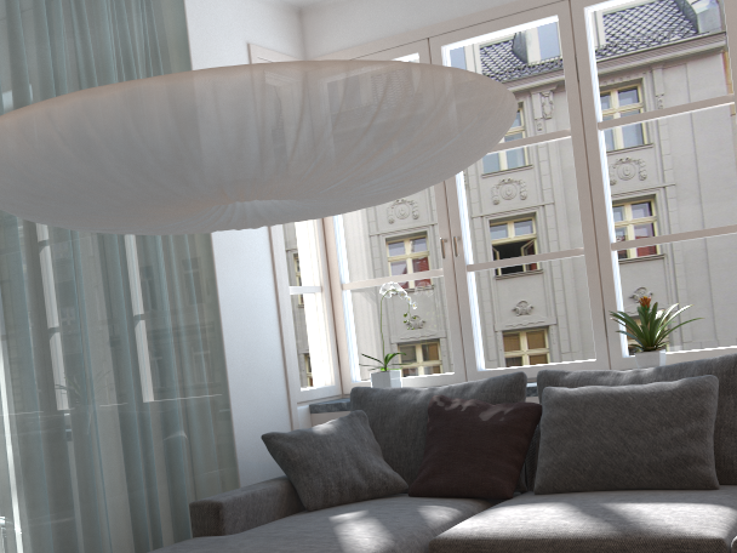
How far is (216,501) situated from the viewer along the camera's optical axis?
12.8ft

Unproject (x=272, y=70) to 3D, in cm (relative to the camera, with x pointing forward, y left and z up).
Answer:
(217, 19, 41)

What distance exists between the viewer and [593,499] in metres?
3.72

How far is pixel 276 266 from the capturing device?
5.04 metres

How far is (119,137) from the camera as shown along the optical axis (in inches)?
87.6

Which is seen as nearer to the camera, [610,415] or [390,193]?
[390,193]

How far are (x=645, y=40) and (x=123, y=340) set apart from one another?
195 feet

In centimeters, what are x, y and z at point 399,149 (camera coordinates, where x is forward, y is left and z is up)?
(247, -7, 29)

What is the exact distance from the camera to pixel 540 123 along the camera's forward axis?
63267mm

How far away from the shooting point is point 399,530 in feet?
11.7

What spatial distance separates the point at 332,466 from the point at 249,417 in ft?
2.01

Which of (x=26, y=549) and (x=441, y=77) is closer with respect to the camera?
(x=441, y=77)

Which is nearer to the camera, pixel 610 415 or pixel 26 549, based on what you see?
pixel 26 549

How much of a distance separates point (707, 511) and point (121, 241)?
2328mm

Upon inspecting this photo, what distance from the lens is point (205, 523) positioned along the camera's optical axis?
3.89m

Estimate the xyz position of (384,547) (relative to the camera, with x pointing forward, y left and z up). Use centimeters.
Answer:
(337, -5, -86)

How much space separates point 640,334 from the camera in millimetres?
4492

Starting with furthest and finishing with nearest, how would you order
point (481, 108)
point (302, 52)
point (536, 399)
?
1. point (302, 52)
2. point (536, 399)
3. point (481, 108)

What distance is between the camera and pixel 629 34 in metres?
60.4

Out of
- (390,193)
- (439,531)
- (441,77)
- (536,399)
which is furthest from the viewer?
(536,399)

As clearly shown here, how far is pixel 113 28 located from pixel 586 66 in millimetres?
2034

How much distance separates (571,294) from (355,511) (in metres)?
59.4

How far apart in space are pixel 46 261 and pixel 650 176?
5879cm
